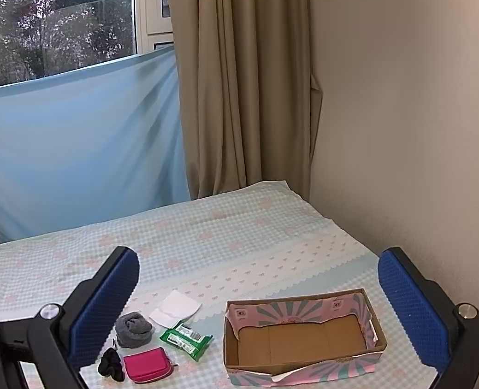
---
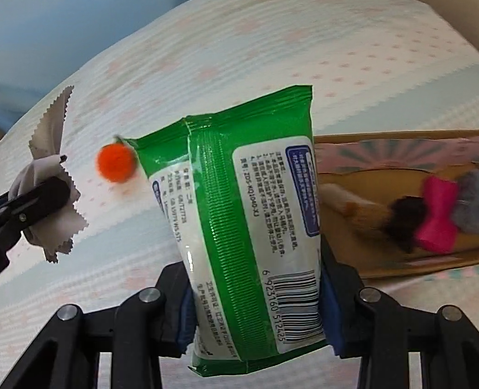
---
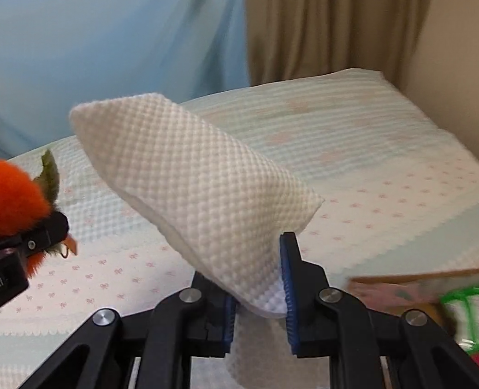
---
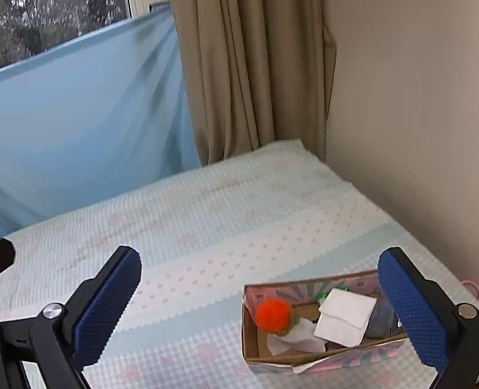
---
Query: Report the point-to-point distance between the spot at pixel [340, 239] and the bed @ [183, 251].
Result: 0.430 m
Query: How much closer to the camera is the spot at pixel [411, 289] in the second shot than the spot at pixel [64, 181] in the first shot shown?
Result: 0.728 m
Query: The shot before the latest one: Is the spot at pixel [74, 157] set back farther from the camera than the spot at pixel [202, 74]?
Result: no
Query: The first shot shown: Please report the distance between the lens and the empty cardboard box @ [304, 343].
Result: 0.564 m
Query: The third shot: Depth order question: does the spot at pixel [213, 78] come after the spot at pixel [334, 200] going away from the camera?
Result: yes
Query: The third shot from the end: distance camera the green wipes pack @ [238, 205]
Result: 0.086 m
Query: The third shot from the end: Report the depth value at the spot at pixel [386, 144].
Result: 0.318 m
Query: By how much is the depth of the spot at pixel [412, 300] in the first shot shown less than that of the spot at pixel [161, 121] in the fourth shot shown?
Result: 1.015 m
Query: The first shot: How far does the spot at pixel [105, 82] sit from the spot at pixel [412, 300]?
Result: 1.139 m
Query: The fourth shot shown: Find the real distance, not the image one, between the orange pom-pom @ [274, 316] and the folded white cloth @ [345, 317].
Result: 0.134 m
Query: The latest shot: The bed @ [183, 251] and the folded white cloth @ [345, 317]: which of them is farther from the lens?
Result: the bed
